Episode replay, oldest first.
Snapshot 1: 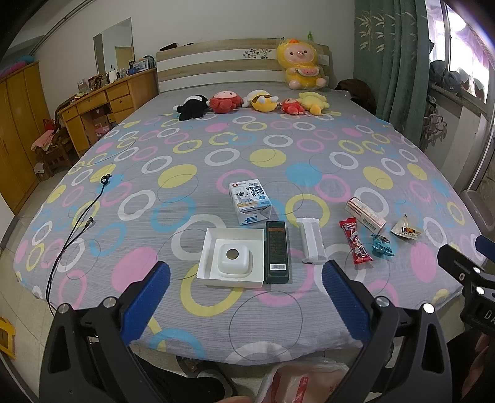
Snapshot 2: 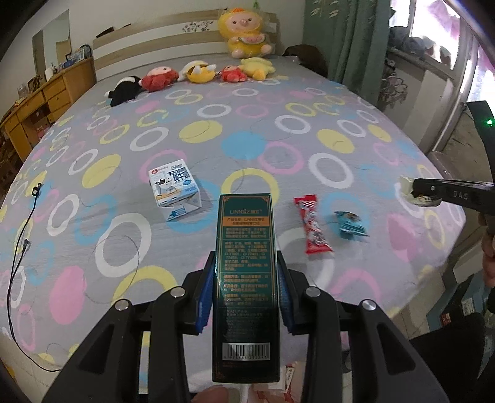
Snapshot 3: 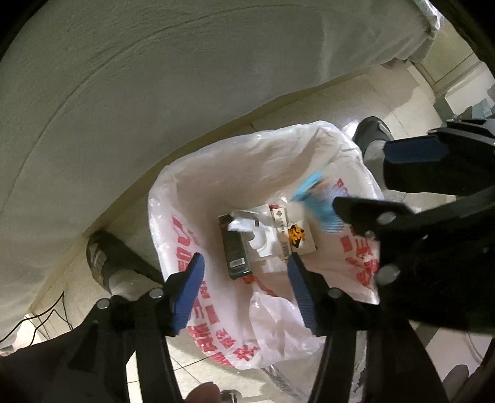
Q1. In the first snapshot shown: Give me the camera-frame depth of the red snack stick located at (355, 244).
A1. ~29.4 cm

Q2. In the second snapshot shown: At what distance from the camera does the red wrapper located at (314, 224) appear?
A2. ~24.7 cm

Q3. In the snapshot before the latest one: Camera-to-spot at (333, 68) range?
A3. ~105.3 cm

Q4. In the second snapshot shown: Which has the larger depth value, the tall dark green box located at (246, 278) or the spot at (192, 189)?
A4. the spot at (192, 189)

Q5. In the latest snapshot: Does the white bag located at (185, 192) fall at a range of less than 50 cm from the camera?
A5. yes

